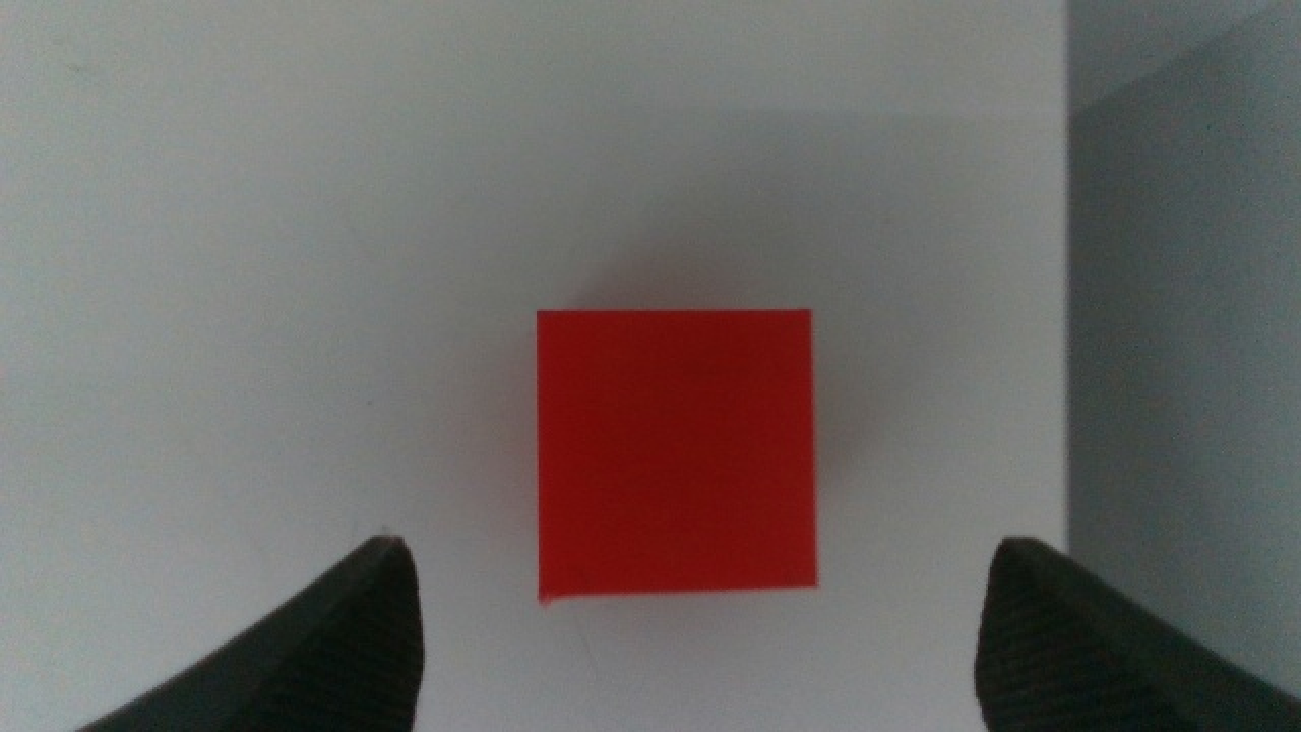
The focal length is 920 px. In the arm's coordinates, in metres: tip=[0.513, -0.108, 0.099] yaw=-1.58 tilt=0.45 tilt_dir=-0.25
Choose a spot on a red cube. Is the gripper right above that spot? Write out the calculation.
Red cube: at (675, 452)
Where the gripper would land: (662, 583)
Offset right in the picture ≈ 0.002 m
Offset up in the picture ≈ 0.021 m
Picture right, in the arm's axes = (cos(yaw), sin(yaw)) = (cos(-1.58), sin(-1.58)) = (-0.009, -1.000)
Picture up, in the arm's axes = (-sin(yaw), cos(yaw)) = (1.000, -0.009)
Move = offset right × picture right + offset up × picture up = 0.002 × (-0.009, -1.000) + 0.021 × (1.000, -0.009) = (0.021, -0.002) m
New position = tip + move = (0.513, -0.108) + (0.021, -0.002) = (0.534, -0.110) m
Distance to move = √(0.021² + (-0.002)²) = 0.021 m
Lined up (within 0.02 m)? 0.021 ≥ 0.02, so no
